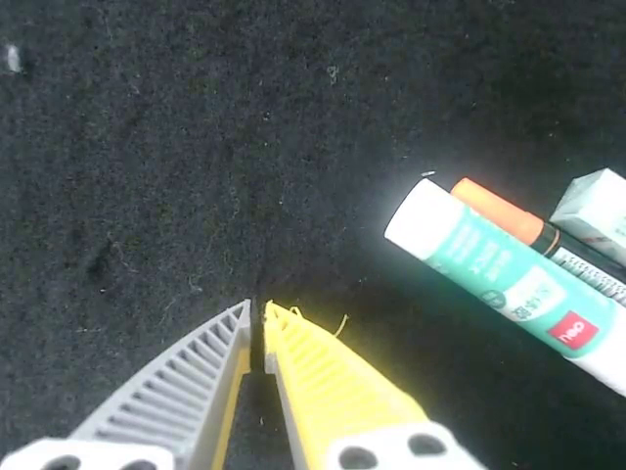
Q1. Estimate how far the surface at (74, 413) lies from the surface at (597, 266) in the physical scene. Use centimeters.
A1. 16.3 cm

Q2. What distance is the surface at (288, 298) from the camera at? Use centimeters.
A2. 13.6 cm

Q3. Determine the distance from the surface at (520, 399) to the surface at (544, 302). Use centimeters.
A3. 3.1 cm

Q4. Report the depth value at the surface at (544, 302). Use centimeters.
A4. 12.2 cm

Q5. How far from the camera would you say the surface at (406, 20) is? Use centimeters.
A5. 14.5 cm

